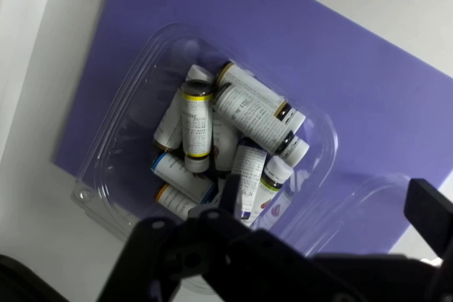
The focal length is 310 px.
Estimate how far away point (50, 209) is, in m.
0.35
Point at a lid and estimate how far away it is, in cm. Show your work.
Location: (278, 171)
Edges: (267, 162), (288, 179)
Apparent size = sqrt((288 - 267)**2 + (179 - 162)**2) = 27 px
Real size ~ 2.2 cm
Distance from the camera = focal length * real size / apparent size = 310 * 2.2 / 27 = 25.3 cm
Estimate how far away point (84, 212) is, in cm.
34.1
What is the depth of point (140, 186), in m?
0.31
